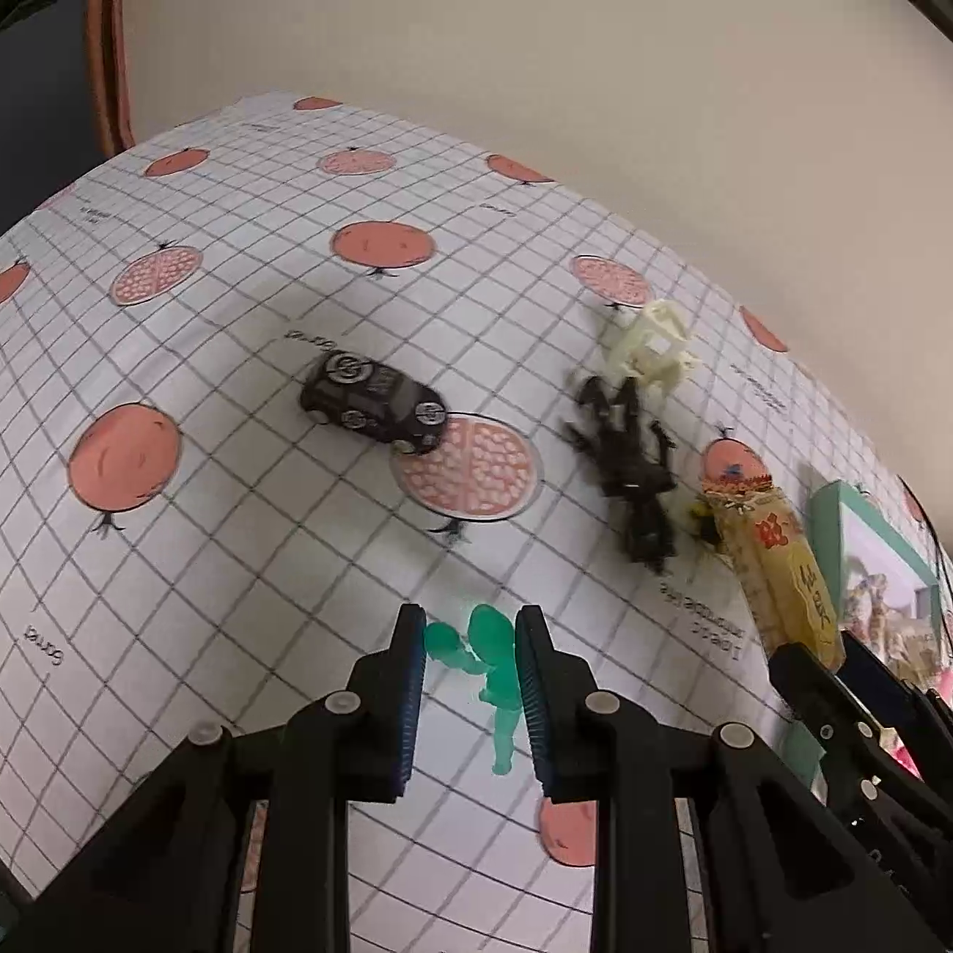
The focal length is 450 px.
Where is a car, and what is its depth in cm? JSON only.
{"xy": [355, 391], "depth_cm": 18.9}
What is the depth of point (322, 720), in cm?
7.1
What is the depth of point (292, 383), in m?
0.21
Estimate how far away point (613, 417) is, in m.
0.23
